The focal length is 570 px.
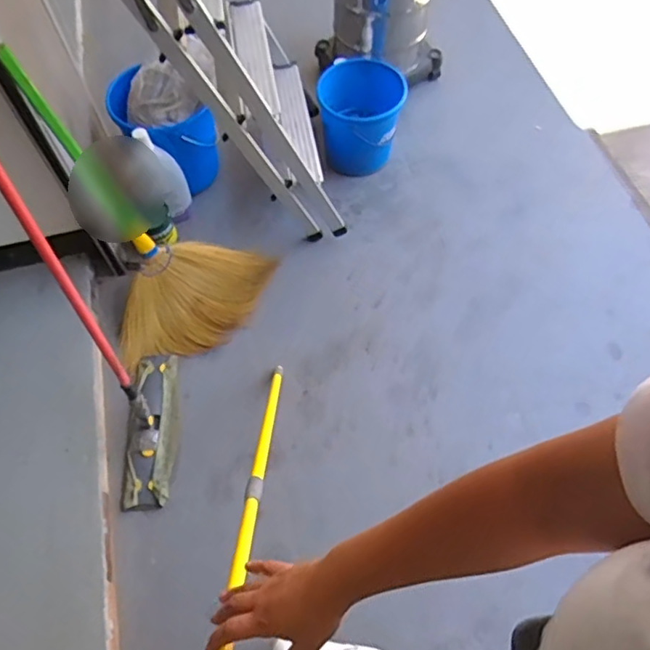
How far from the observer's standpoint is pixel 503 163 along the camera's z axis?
1.767 meters

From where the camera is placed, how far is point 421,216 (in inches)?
68.14

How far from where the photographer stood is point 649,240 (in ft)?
5.573

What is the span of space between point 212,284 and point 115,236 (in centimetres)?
29.8

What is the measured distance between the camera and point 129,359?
148.9 cm

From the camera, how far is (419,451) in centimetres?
141.4

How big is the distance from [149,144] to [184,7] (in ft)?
1.593

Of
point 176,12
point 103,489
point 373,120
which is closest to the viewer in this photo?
point 176,12

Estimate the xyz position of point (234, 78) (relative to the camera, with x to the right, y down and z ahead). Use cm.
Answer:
(-19.4, -52.9, 120.5)

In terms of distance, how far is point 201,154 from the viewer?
5.294 feet

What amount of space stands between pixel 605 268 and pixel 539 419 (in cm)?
49.2

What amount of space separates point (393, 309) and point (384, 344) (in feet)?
0.373

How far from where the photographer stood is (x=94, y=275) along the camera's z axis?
159.6 cm

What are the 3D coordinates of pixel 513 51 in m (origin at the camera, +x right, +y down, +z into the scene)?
(0.669, -0.977, 2.050)

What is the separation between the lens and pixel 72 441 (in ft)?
4.589

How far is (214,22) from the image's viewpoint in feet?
3.642

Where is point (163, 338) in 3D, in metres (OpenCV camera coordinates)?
(-0.435, 0.037, 1.509)

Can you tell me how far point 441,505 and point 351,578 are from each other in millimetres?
113

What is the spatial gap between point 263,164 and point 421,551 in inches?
45.85

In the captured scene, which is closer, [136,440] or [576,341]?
[136,440]

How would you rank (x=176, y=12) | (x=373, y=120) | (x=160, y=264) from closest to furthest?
(x=176, y=12) → (x=160, y=264) → (x=373, y=120)

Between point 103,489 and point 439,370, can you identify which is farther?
point 439,370

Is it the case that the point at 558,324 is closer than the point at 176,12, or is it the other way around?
the point at 176,12
